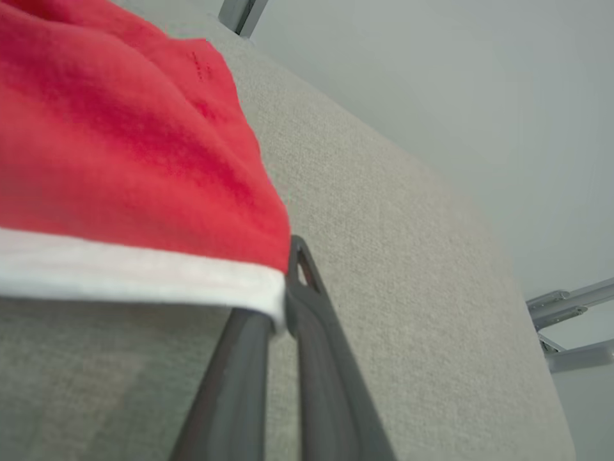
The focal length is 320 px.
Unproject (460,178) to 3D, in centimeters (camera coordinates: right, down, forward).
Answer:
(33.1, -11.4, 69.3)

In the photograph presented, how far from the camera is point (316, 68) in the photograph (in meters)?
0.569

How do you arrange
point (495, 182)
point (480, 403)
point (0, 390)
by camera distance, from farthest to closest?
point (495, 182) > point (480, 403) > point (0, 390)

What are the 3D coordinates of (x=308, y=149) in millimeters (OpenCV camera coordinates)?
(1, -61, 233)

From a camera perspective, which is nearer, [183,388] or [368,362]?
[183,388]

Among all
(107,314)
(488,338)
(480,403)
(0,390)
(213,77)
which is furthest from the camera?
(488,338)

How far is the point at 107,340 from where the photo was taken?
0.100 meters

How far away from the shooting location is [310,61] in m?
0.561

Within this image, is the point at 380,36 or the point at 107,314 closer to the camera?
the point at 107,314

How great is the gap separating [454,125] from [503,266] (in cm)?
37.3

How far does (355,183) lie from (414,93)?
42.7 cm

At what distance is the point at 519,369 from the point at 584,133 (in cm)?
56.7

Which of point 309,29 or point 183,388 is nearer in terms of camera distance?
point 183,388

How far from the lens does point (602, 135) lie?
0.583m

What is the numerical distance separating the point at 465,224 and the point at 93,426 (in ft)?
1.147

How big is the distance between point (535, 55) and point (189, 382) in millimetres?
669

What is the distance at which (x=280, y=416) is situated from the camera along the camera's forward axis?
0.120 m

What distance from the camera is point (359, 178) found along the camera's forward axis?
0.256 meters

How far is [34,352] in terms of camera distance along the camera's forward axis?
3.45 inches

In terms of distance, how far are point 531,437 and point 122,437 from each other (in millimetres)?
252

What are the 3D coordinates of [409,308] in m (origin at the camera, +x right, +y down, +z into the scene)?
(0.065, 0.050, 0.203)

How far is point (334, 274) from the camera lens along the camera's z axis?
0.584 ft

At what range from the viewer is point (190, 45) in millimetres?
137
